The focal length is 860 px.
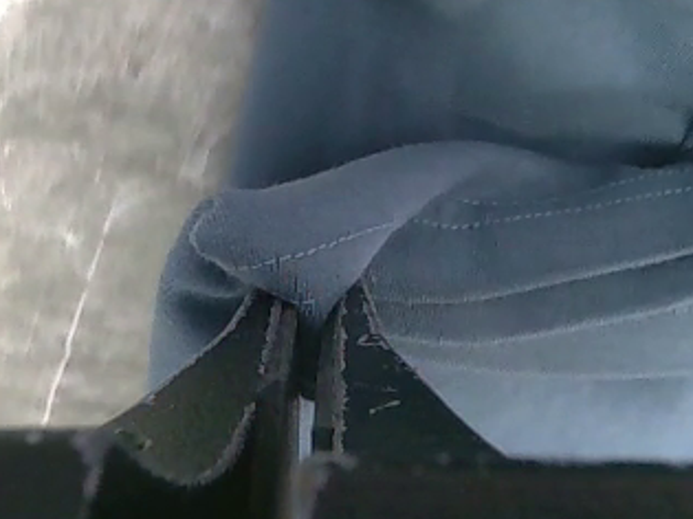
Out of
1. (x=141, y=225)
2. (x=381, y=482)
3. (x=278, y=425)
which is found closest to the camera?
(x=381, y=482)

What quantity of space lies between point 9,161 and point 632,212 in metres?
0.128

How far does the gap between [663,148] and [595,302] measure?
40 millimetres

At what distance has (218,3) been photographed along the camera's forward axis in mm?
156

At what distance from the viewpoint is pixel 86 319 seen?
196 millimetres

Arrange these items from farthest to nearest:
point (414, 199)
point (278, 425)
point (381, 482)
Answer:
point (414, 199)
point (278, 425)
point (381, 482)

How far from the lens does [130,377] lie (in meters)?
0.210

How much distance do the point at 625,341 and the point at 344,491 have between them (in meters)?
0.170

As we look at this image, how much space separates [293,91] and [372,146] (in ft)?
0.065

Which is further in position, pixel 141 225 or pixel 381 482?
pixel 141 225

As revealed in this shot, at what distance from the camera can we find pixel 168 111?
168 millimetres

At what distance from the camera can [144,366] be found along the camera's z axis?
0.686 ft

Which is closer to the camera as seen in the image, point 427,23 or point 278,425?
point 278,425

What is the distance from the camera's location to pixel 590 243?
17.8cm

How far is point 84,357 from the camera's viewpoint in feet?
0.666

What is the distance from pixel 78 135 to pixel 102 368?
6.4 centimetres

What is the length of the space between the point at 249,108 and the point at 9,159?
0.156 ft

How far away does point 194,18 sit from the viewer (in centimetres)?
15.7

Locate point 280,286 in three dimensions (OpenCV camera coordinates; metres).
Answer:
(-0.010, 0.004, 0.131)

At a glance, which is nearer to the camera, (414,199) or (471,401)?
(414,199)

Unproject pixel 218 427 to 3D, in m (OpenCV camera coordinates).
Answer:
(-0.012, 0.016, 0.082)

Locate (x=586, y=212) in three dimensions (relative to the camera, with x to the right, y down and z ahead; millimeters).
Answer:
(51, -10, 181)

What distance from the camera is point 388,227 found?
14.8 cm
